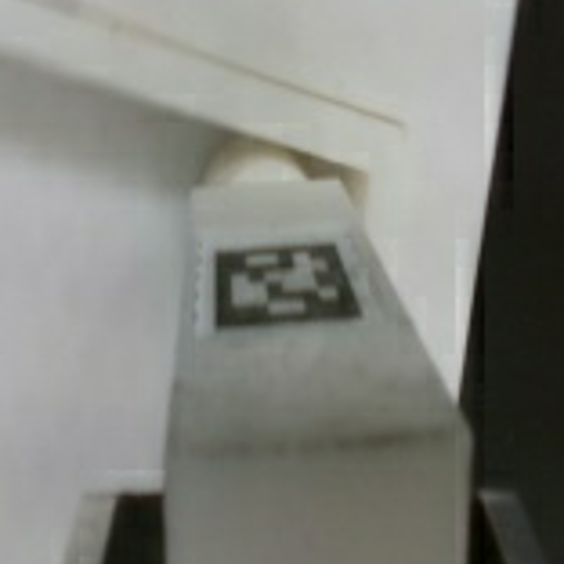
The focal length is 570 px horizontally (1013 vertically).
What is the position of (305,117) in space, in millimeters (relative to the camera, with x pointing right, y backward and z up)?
(5, -118, 19)

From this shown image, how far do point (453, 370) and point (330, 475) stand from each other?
0.08m

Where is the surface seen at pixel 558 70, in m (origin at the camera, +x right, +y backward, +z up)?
(0.074, -0.155, 0.032)

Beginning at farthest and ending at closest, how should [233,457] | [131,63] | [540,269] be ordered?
[540,269] → [131,63] → [233,457]

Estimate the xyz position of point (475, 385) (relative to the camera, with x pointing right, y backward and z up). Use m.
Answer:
(0.055, -0.166, -0.016)

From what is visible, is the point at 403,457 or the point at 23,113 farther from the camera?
the point at 23,113

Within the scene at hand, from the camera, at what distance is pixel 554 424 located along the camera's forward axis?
0.17 m

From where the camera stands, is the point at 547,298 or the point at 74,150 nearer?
the point at 74,150

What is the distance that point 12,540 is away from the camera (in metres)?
0.15

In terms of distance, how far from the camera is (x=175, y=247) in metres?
0.15

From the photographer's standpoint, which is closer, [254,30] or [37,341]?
[254,30]

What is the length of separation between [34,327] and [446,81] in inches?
4.14

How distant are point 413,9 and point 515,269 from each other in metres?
0.07

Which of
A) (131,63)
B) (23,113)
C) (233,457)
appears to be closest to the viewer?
(233,457)

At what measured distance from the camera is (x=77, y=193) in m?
0.14

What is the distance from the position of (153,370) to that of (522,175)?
104mm

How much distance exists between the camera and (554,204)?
0.529 feet

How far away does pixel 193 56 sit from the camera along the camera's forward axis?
113 millimetres

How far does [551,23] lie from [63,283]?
0.13 metres

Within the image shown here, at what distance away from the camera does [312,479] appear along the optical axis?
0.206 ft

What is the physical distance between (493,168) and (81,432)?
0.12 meters

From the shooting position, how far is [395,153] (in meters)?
0.12

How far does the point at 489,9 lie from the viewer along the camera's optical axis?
121 millimetres
